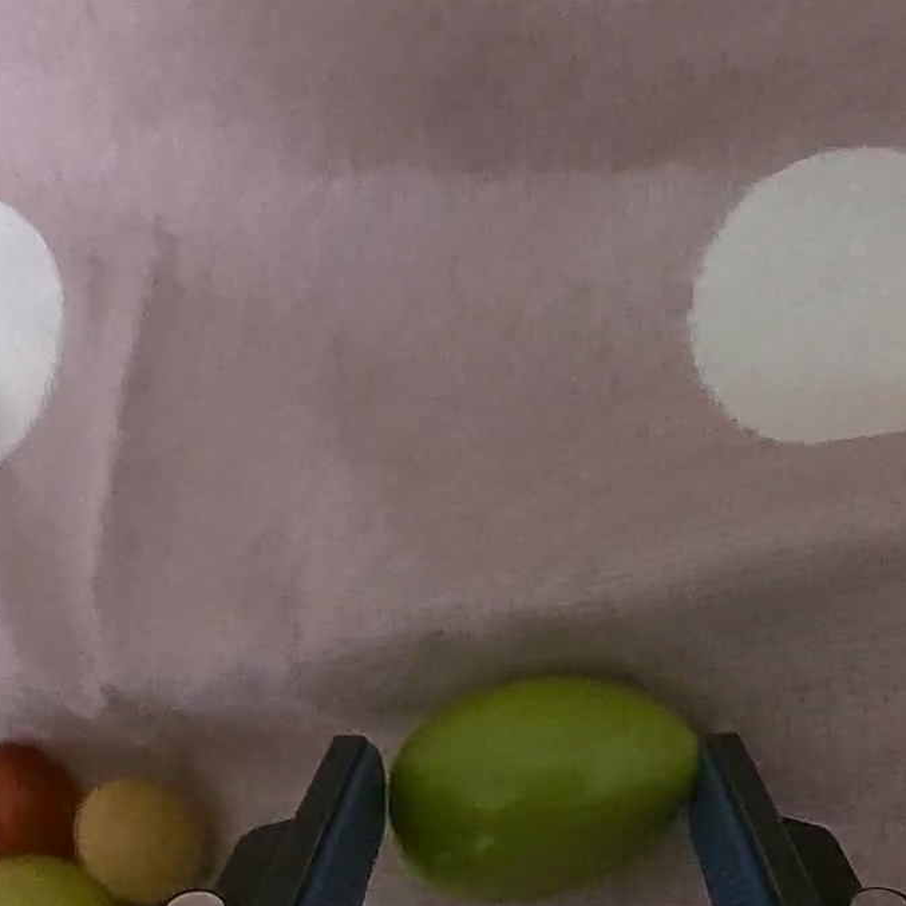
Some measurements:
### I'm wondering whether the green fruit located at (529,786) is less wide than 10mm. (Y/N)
N

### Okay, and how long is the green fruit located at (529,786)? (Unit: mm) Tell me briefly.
I'd put the green fruit located at (529,786) at 43mm.

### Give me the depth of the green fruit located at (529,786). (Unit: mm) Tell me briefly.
About 103mm.

